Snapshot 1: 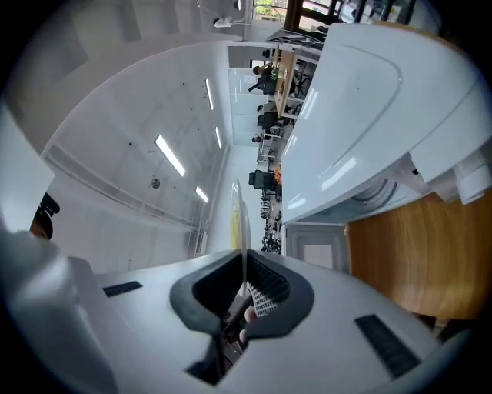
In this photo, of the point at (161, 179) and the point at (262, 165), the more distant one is the point at (262, 165).
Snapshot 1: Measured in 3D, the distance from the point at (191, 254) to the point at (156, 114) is 5.0 m.
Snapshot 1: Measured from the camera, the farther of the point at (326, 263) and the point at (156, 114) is the point at (156, 114).
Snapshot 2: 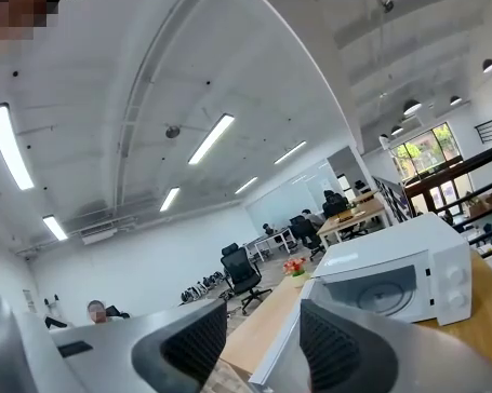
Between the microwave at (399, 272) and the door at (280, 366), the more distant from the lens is the microwave.
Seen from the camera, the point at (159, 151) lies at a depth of 3.4 m.
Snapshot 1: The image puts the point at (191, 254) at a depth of 4.2 m.
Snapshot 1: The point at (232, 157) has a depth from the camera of 5.9 m.
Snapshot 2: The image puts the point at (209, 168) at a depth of 5.0 m.
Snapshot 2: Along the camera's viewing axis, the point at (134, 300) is 3.4 m out.
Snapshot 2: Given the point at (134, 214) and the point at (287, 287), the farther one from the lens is the point at (134, 214).
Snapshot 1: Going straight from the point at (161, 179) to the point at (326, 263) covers 3.7 m.
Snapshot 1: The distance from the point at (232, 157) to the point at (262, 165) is 1.6 m.
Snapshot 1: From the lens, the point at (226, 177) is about 5.6 m away.
